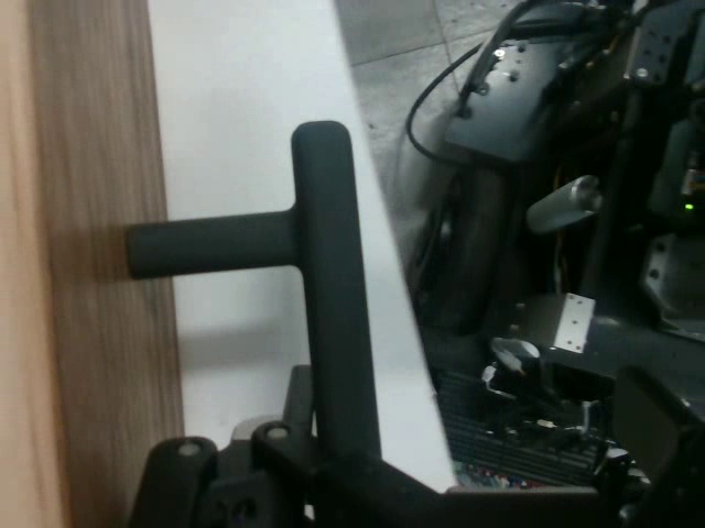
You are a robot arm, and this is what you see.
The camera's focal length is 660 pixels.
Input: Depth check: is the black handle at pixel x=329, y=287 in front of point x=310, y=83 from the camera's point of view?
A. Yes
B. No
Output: A
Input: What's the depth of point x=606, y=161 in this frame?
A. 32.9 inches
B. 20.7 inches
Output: B
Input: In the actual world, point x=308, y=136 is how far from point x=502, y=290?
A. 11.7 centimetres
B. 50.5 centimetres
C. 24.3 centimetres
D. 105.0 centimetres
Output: B
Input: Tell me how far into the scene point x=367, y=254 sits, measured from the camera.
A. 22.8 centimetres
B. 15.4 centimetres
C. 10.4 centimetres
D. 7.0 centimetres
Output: A
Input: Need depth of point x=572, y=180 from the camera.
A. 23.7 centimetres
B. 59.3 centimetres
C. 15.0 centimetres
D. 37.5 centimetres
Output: B
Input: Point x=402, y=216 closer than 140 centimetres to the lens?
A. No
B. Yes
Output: B
